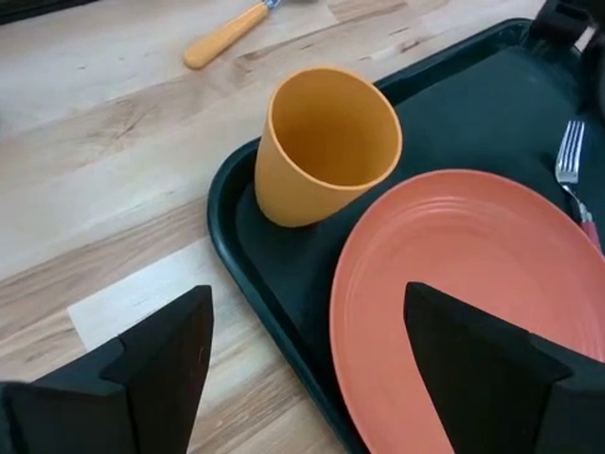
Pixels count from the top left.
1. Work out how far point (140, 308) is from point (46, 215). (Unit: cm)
about 9.2 cm
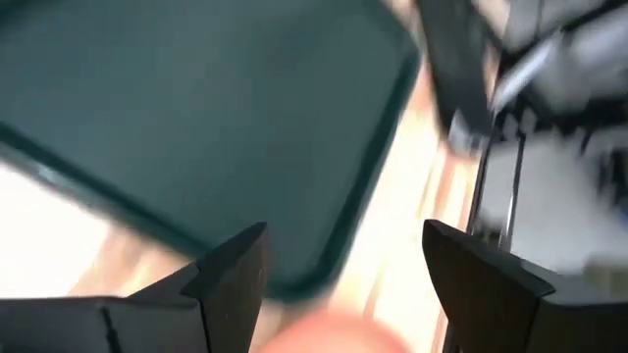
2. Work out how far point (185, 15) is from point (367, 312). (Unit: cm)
about 36.3 cm
